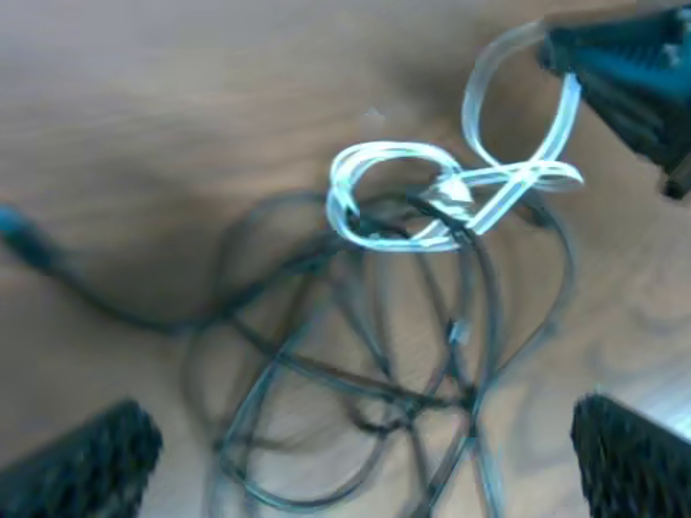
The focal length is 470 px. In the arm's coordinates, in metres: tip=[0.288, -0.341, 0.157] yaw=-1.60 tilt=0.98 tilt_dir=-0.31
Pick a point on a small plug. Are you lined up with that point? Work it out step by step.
Small plug: at (3, 220)
Spot straight below the gripper: (234, 461)
Gap right in the image ≈ -0.127 m
Gap up in the image ≈ 0.105 m
Image right, in the arm's axes = (cos(yaw), sin(yaw)) = (cos(-1.60), sin(-1.60)) = (-0.029, -1.000)
Image up, in the arm's axes = (-sin(yaw), cos(yaw)) = (1.000, -0.029)
Move = gap right · image right + gap up · image up = -0.127 · (-0.029, -1.000) + 0.105 · (1.000, -0.029) = (0.109, 0.124) m
Goal = tip + move = (0.288, -0.341) + (0.109, 0.124) = (0.397, -0.217) m
Length of the move = √(0.109² + 0.124²) = 0.165 m
Lined up (within 0.02 m)? 0.165 ≥ 0.02, so no
